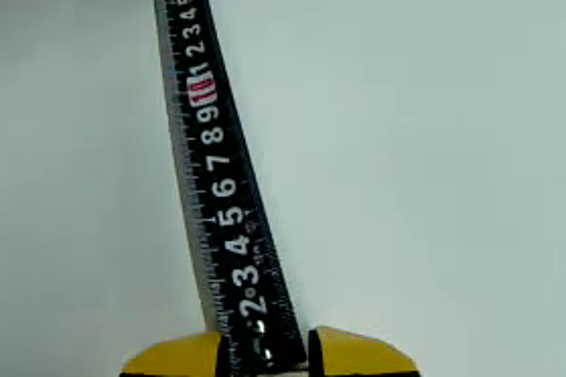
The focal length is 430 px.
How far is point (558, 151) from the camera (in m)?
0.17
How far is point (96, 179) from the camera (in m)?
0.15
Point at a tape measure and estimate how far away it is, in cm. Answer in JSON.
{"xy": [236, 262], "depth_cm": 12.4}
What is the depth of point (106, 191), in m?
0.14
